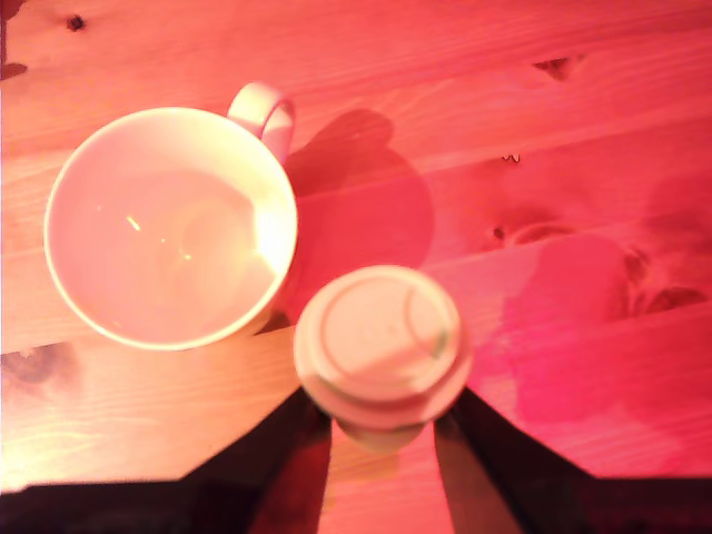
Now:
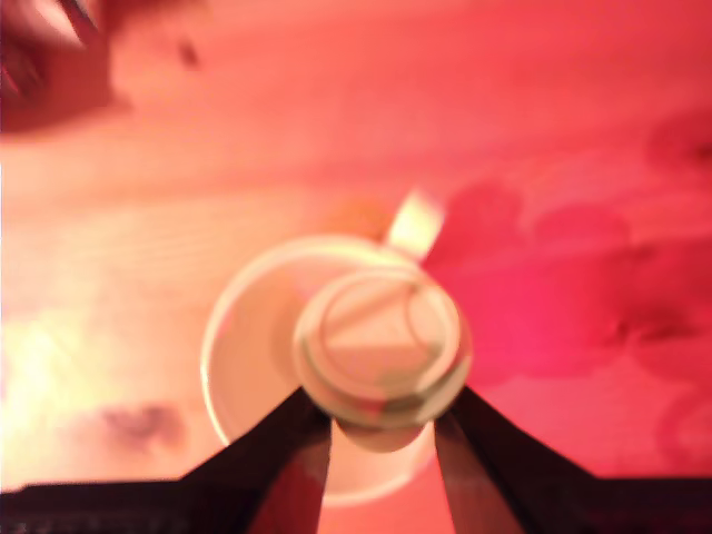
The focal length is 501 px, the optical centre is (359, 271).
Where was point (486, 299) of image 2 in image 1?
[367, 218]
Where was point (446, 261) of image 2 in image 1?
[326, 187]
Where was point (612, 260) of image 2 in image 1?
[482, 171]
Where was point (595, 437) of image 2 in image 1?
[487, 341]
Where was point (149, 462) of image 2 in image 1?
[45, 406]
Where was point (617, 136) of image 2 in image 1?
[473, 61]
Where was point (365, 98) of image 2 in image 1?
[237, 48]
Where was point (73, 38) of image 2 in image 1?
out of view
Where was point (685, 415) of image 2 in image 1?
[574, 311]
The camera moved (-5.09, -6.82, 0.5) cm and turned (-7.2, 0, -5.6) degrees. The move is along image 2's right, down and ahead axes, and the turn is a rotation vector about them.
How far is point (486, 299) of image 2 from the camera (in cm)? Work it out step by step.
Same point in image 1: (367, 218)
Lens distortion: small
Without the rotation = (367, 218) rotated by (7.2, 0, 5.6) degrees = (376, 154)
Shift in y = 154 − 299 = -145 px
Pixels from centre = 154 − 271 = -117 px
Depth = (focal length × move down − pixels from centre × move ahead) ÷ shift = (501 × (-6.82) − (-117) × 0.5) ÷ (-145) = (-3416.82 − (-58.5)) ÷ (-145) = -3358.32 ÷ (-145) = 23.2 cm
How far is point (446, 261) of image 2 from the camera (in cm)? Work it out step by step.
Same point in image 1: (326, 187)
Lens distortion: small
Without the rotation = (326, 187) rotated by (7.2, 0, 5.6) degrees = (337, 118)
Shift in y = 118 − 261 = -143 px
Pixels from centre = 118 − 271 = -153 px
Depth = (focal length × move down − pixels from centre × move ahead) ÷ shift = (501 × (-6.82) − (-153) × 0.5) ÷ (-143) = (-3416.82 − (-76.5)) ÷ (-143) = -3340.32 ÷ (-143) = 23.4 cm
